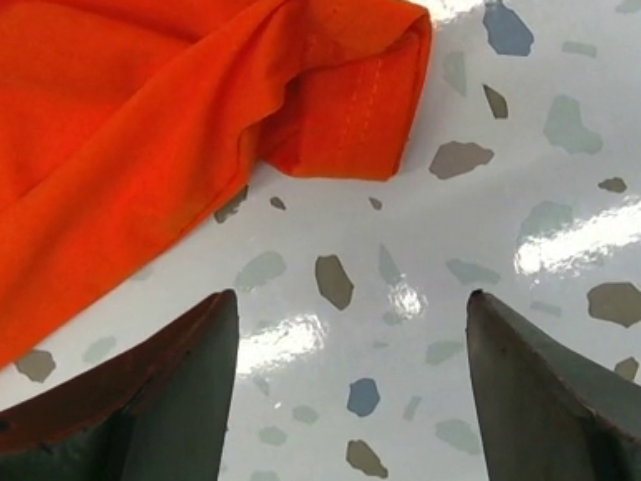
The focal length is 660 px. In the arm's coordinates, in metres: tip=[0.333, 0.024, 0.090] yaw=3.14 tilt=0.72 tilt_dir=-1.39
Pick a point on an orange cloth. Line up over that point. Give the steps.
Orange cloth: pixel (75, 20)
Going straight down, the gripper lands at: (389, 244)
Error right in the image ≈ -0.102 m
Error up in the image ≈ 0.076 m
Image right, in the arm's axes = (cos(yaw), sin(yaw)) = (cos(3.14), sin(3.14)) = (-1.000, 0.002)
Image up, in the arm's axes = (-sin(yaw), cos(yaw)) = (-0.002, -1.000)
Move = error right · image right + error up · image up = -0.102 · (-1.000, 0.002) + 0.076 · (-0.002, -1.000) = (0.102, -0.076) m
Target = tip + move = (0.333, 0.024) + (0.102, -0.076) = (0.435, -0.052) m
Length of the move = √(0.102² + (-0.076)²) = 0.127 m
Lined up before the move (within 0.02 m)? 0.127 ≥ 0.02, so no
